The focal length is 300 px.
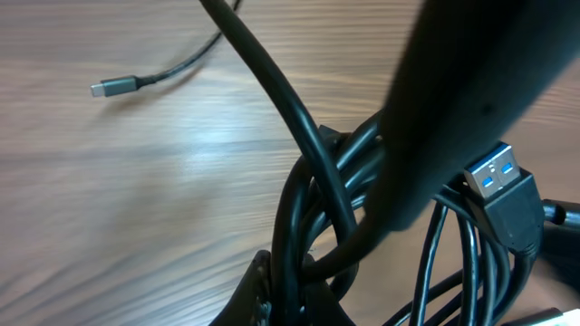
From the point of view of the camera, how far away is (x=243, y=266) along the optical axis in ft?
0.939

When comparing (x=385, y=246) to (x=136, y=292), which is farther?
(x=385, y=246)

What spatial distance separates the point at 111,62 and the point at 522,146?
569 millimetres

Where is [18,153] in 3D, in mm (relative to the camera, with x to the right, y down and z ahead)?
(-211, -8, 226)

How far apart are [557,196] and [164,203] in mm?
610

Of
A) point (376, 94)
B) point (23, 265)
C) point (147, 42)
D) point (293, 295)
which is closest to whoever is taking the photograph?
point (293, 295)

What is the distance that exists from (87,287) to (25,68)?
0.596 feet

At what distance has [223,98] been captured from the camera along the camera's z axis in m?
0.288

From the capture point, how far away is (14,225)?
22.2 cm

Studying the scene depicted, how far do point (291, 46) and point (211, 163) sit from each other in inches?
6.03

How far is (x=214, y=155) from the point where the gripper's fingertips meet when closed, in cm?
20.4

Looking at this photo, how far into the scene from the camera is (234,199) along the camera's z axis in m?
0.287

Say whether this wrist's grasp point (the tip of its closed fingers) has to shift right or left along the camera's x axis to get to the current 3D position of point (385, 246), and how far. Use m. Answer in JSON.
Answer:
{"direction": "right", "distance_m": 0.114}

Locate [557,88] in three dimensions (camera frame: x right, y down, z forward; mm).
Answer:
(469, -132, 512)

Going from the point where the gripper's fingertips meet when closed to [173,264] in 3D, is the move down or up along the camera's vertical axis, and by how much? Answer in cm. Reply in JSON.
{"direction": "down", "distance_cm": 5.7}

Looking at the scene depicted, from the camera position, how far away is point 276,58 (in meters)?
0.312

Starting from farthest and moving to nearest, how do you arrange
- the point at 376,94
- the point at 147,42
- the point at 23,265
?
the point at 376,94 > the point at 147,42 > the point at 23,265

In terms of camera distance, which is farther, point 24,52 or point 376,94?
point 376,94

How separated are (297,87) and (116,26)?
17.7 cm

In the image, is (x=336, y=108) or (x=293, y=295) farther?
(x=336, y=108)

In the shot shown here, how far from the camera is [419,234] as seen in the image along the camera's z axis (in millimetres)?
372

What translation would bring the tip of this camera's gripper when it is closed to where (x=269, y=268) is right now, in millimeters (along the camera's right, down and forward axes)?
(-5, -4, -13)

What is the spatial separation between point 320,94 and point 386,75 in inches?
3.94

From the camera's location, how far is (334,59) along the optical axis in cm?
34.0

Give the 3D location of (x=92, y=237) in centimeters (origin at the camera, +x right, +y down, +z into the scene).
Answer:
(-16.3, 6.1, 24.0)

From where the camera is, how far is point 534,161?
47.4cm

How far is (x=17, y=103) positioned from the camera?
0.745 ft
